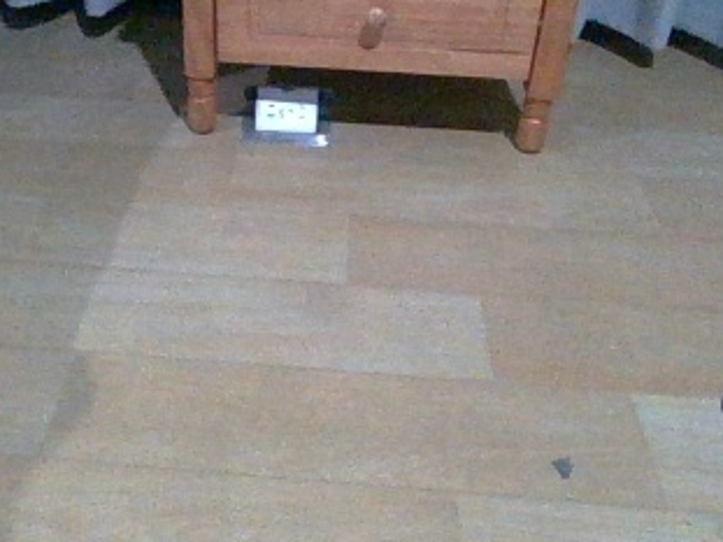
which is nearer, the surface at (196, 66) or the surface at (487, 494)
surface at (487, 494)
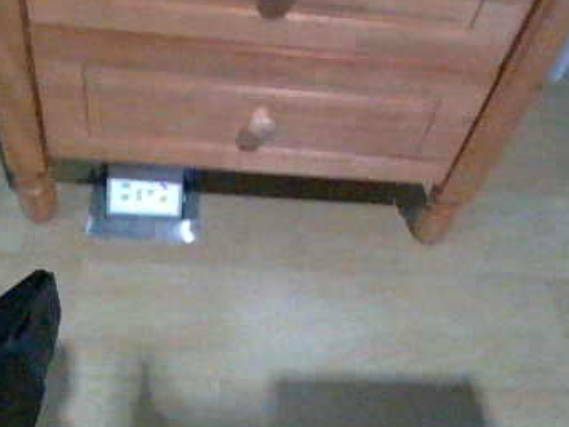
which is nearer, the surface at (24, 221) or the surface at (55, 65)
surface at (55, 65)
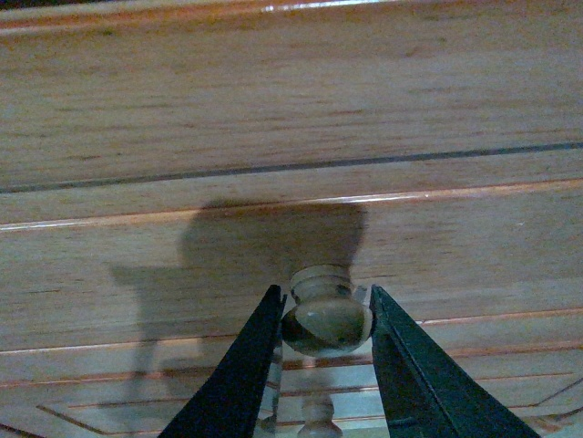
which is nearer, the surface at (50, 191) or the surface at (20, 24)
surface at (20, 24)
